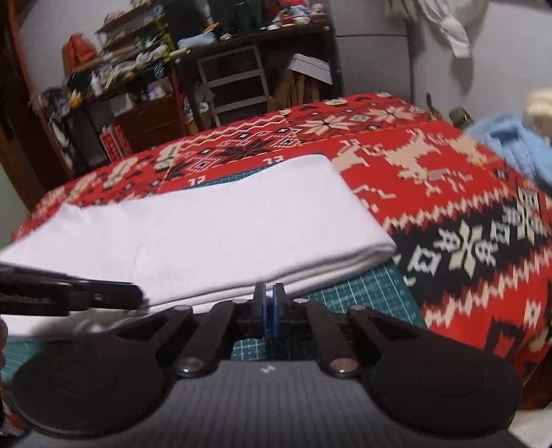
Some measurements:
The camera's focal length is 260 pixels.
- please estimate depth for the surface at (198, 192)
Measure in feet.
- 1 foot
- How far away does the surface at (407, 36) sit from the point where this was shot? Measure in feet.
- 4 feet
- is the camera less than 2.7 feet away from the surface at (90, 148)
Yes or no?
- no
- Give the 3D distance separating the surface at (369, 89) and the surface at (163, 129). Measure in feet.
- 5 feet
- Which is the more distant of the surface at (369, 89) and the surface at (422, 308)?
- the surface at (369, 89)
